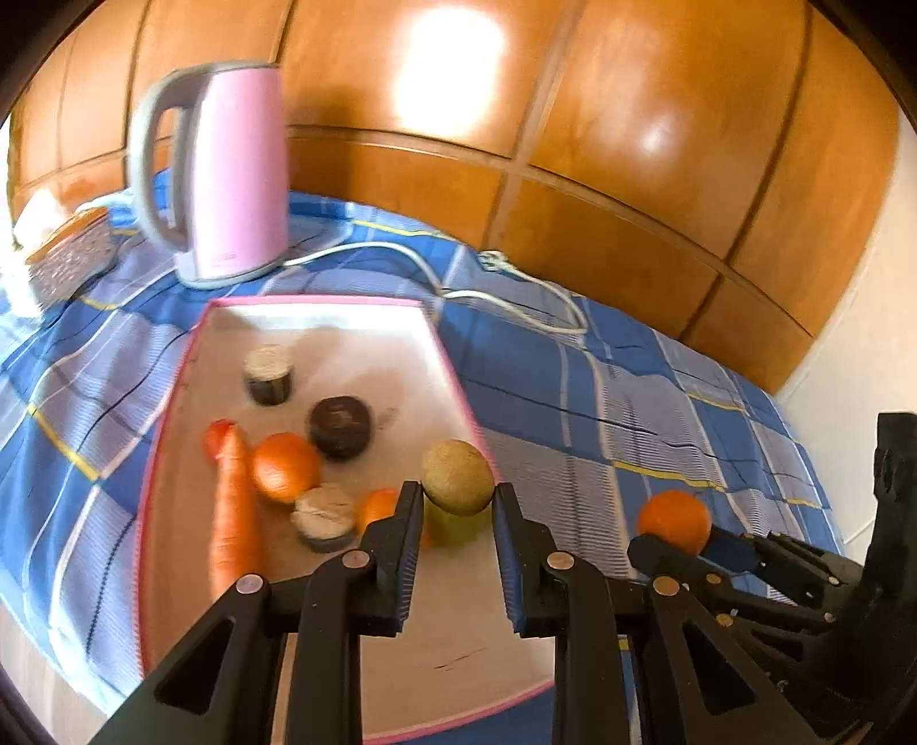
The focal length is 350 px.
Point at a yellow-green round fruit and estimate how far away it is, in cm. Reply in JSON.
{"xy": [457, 479], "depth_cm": 11.2}
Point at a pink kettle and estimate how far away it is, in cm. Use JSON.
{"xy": [227, 231], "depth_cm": 26.4}
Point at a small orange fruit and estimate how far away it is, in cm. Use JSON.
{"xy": [673, 516], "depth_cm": 13.6}
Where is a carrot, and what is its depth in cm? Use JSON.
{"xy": [236, 544], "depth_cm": 12.4}
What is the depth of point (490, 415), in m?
0.273
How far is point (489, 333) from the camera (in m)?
0.336
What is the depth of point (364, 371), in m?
0.264
